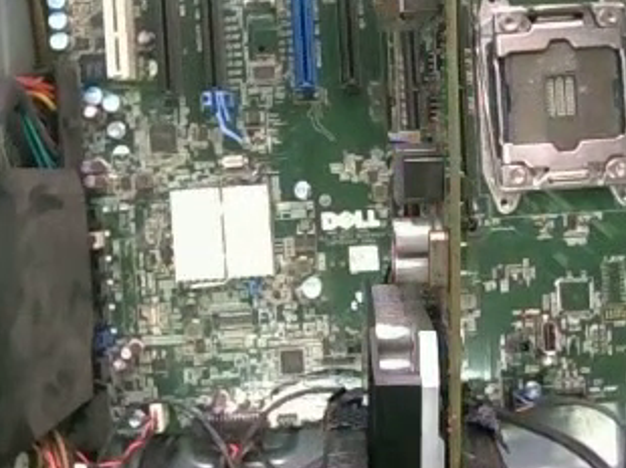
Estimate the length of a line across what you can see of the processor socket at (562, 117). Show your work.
Actual size ≈ 8.2 cm
Edge pixels: (555, 6), (567, 186)
Size in the image = √((567 − 555)² + (186 − 6)²) = 180 px
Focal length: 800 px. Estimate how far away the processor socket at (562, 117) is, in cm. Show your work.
Depth = focal length × actual size / size in the image = 800 × 8.2 / 180 = 36.4 cm
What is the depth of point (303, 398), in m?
0.366
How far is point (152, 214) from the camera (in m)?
0.362
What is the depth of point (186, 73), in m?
0.361
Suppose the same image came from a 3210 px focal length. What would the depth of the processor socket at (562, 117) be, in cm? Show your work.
Depth = focal length × actual size / size in the image = 3210 × 8.2 / 180 = 146.2 cm
